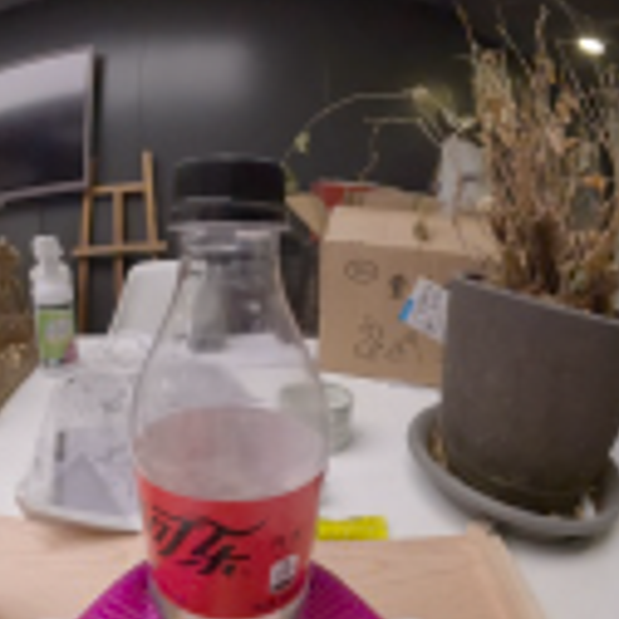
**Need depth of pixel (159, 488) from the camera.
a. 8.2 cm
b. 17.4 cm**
a

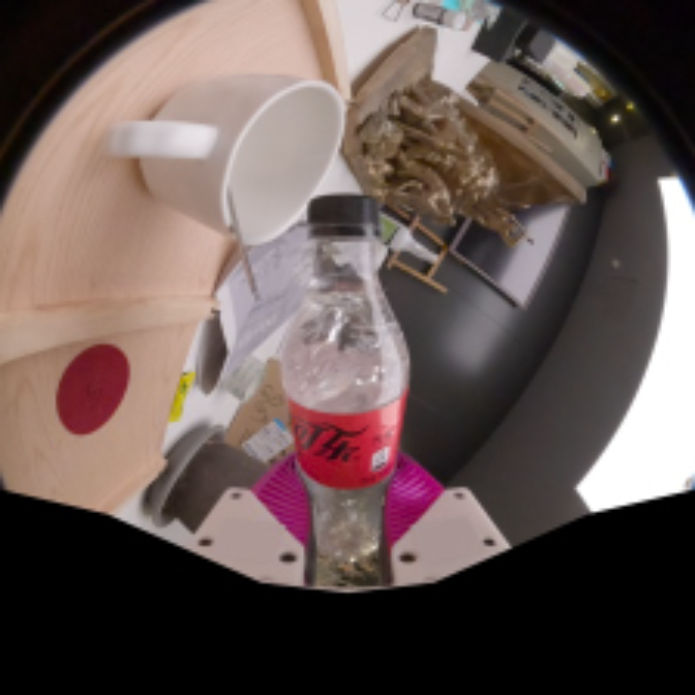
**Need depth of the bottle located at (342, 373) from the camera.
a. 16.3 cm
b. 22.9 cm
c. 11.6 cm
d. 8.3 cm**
d

